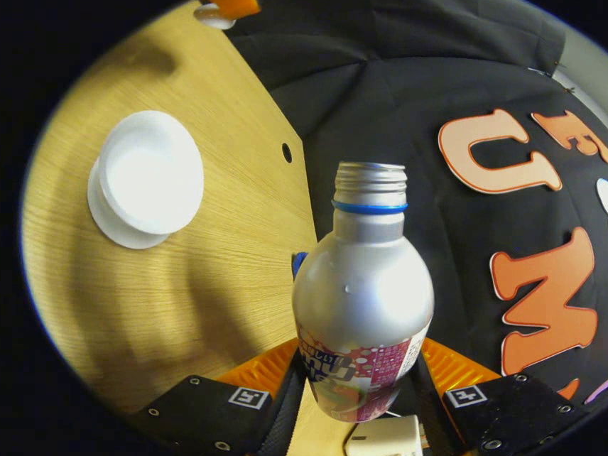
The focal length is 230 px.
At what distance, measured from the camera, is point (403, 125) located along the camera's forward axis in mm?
439

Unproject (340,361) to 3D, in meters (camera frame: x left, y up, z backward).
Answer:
(-0.011, -0.060, -0.075)

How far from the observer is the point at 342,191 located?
0.262ft

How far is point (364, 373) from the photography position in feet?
0.244

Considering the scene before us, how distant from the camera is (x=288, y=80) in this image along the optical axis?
0.568m

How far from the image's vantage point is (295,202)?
528 mm

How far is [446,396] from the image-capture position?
0.049 metres

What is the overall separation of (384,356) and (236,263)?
9.97 inches

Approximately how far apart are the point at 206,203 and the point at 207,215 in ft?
0.060

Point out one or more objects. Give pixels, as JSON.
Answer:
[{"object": "teacup", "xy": [151, 172]}, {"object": "silver water bottle", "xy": [361, 294]}, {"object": "small white box", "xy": [383, 442]}]

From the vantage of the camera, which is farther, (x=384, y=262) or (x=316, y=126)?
(x=316, y=126)

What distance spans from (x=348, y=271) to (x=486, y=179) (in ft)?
1.654

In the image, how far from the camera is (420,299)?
72 millimetres

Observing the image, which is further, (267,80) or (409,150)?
(267,80)

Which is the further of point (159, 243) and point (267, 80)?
point (267, 80)

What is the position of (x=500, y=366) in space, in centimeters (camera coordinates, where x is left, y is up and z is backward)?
(-38.7, -33.9, -25.2)

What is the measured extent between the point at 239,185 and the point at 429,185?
37.9 centimetres

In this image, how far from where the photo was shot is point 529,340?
0.764ft
